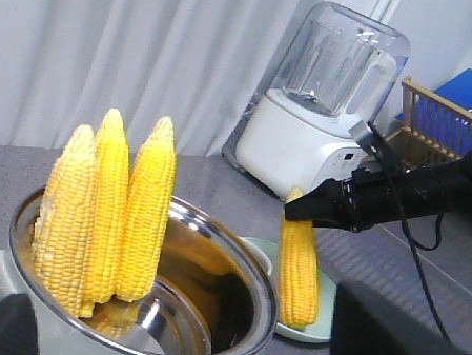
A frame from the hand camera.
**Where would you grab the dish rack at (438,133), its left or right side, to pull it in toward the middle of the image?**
Left

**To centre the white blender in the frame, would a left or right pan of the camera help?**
Right

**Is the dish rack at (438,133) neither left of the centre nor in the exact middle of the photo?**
Yes

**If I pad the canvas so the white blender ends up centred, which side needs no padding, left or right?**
Left

